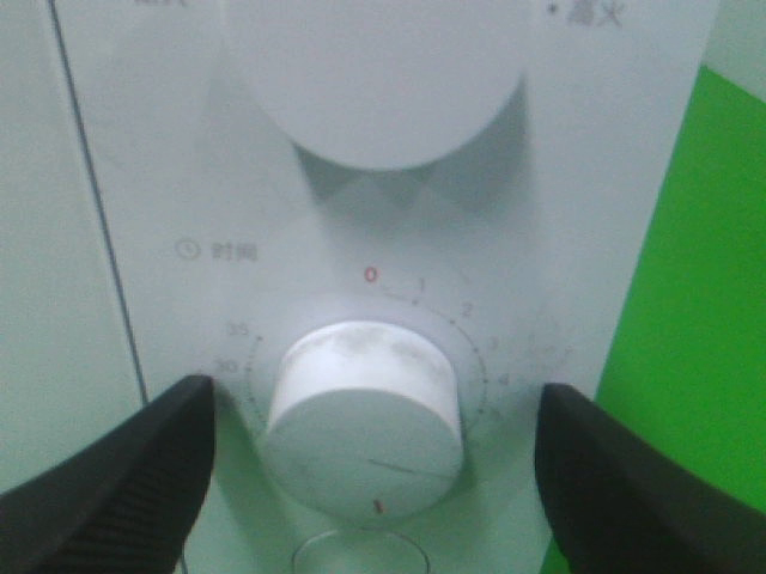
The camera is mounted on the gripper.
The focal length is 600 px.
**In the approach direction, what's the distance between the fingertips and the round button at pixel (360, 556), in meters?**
0.014

